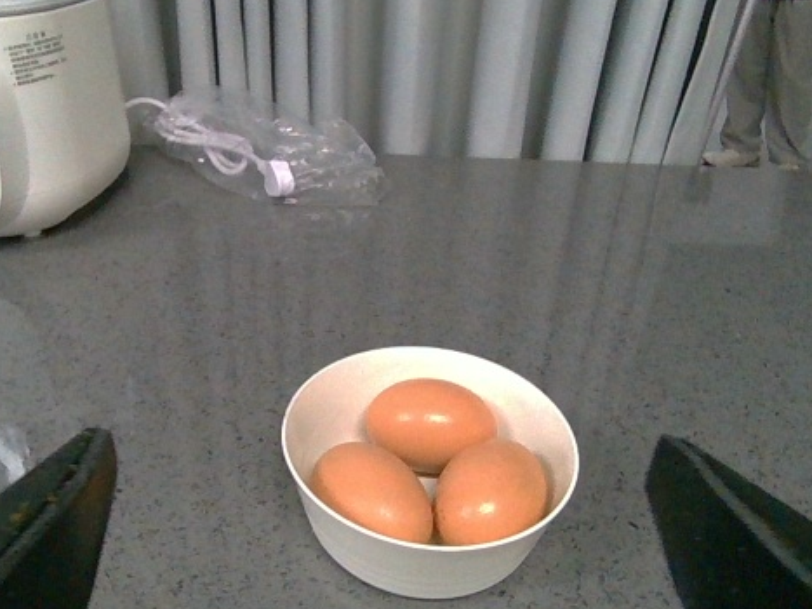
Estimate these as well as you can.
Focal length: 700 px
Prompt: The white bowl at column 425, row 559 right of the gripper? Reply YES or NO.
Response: YES

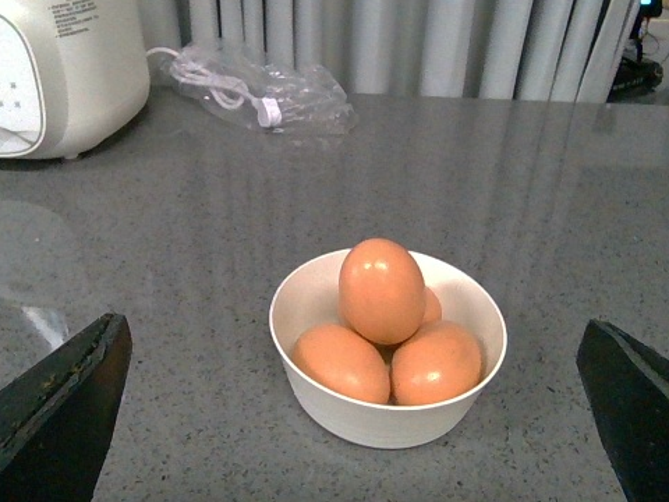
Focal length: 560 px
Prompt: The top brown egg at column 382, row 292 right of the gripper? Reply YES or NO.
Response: YES

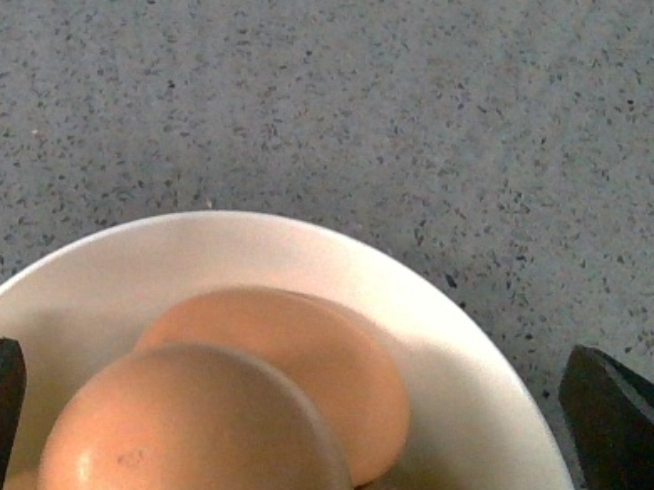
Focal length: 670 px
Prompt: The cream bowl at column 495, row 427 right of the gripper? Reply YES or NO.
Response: YES

